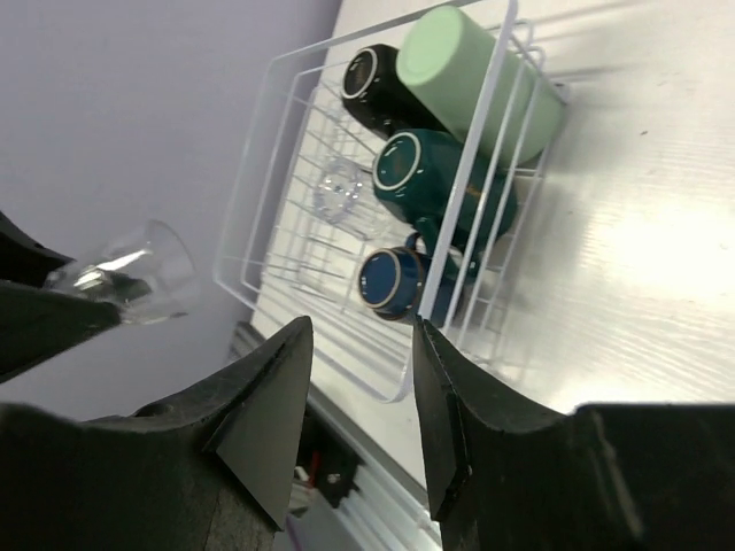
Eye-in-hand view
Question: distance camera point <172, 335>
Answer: about 29.0 inches

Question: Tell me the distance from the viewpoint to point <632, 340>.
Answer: about 12.3 inches

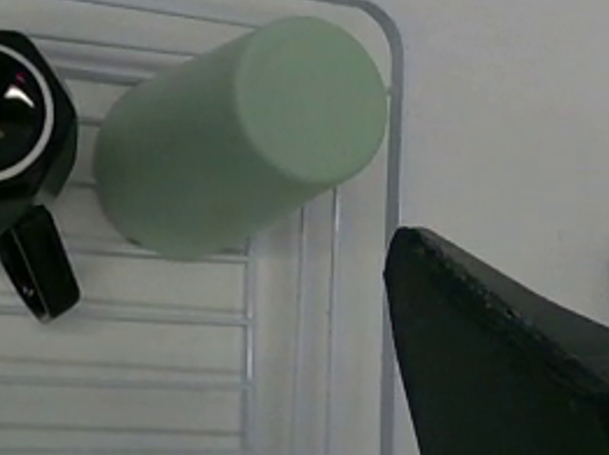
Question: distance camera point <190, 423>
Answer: about 17.1 inches

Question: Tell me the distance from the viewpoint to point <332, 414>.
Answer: about 18.3 inches

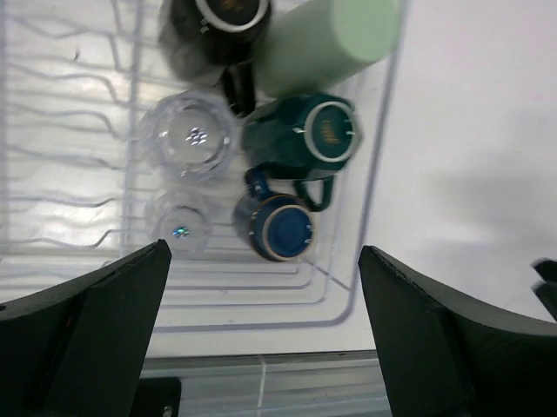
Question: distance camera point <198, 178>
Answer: about 10.2 inches

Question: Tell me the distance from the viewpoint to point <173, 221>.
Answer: about 10.9 inches

